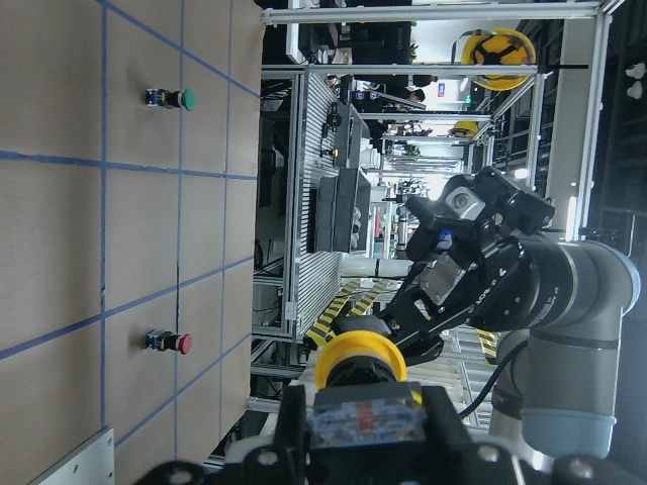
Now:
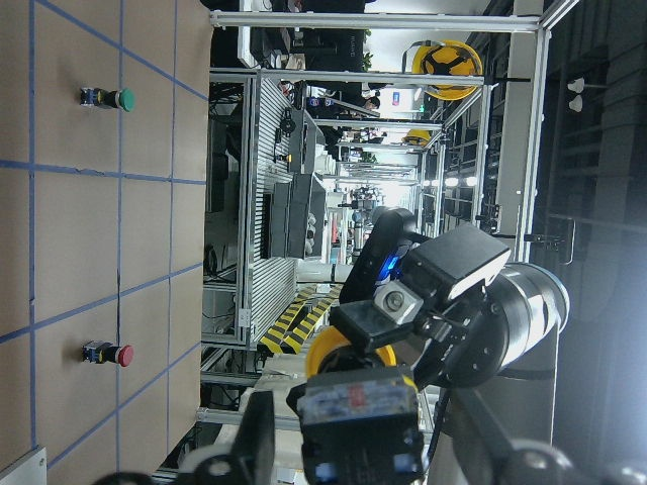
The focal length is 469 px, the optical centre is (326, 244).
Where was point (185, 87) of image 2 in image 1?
[238, 85]
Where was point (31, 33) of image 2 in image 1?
[103, 39]
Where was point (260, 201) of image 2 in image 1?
[307, 196]
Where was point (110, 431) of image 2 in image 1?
[169, 416]
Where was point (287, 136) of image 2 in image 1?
[333, 131]
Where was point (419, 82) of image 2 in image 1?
[467, 72]
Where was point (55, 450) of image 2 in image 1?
[121, 431]
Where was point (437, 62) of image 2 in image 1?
[487, 51]
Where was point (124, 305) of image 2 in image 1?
[183, 296]
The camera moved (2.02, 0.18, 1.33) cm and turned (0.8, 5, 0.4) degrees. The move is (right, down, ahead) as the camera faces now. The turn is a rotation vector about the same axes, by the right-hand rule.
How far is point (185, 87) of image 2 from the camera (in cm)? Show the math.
In image 1: (238, 85)
Lens distortion: small
Corrected for the turn = (238, 85) rotated by (-0.8, -5, -0.4) degrees = (194, 90)
Disparity in x = 194 - 185 = 9 px, too small to triangulate
Estimated depth ≈ 119.8 cm
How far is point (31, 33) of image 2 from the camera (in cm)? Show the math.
In image 1: (103, 39)
Lens distortion: small
Corrected for the turn = (103, 39) rotated by (-0.8, -5, -0.4) degrees = (51, 39)
Disparity in x = 51 - 31 = 20 px
Pixels from centre = 51 - 326 = -275 px
Depth = (focal length × move right - pixels from centre × move ahead) / disparity = (469 × 2.02 - (-275) × 1.33) / 20 = (947.38 - (-365.75)) / 20 = 1313.13 / 20 = 65.7 cm
